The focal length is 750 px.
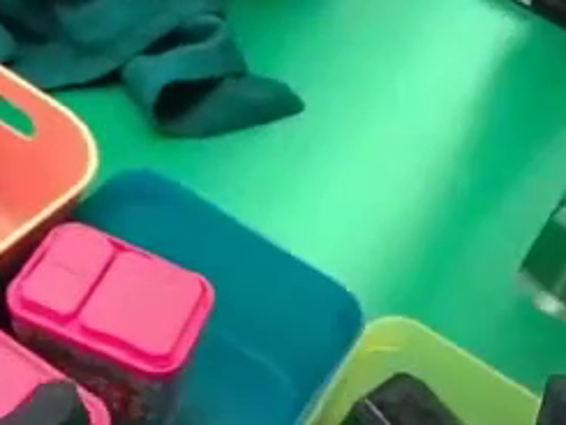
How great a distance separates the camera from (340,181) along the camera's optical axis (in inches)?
18.53

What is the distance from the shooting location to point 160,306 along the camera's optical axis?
0.269 meters

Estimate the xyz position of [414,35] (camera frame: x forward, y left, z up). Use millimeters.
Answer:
(605, -101, 136)

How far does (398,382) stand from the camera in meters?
0.268

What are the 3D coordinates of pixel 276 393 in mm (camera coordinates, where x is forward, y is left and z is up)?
(354, 4, -87)

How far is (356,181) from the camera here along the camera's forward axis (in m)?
0.474

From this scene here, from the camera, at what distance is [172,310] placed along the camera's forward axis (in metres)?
0.269

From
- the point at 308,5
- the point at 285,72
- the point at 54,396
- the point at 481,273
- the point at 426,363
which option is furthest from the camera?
the point at 308,5

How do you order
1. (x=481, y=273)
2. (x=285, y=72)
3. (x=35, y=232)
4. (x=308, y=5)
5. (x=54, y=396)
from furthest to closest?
(x=308, y=5) → (x=285, y=72) → (x=481, y=273) → (x=35, y=232) → (x=54, y=396)

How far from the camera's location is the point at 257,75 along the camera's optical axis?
0.522 meters

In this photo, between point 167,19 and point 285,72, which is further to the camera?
point 285,72

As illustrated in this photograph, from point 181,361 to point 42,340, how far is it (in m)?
0.050

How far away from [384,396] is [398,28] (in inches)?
15.95

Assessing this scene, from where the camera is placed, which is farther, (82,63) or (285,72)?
(285,72)

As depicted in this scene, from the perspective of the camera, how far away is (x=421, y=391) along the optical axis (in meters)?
0.267

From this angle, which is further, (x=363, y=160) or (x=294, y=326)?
(x=363, y=160)

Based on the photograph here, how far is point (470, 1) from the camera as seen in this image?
0.666m

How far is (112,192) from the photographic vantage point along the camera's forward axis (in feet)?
1.080

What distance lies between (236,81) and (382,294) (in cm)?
16.5

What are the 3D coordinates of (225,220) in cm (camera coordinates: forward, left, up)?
(33.4, 2.6, -0.4)

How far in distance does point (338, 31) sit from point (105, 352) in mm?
392

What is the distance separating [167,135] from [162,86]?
0.030 meters

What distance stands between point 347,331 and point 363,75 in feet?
0.900
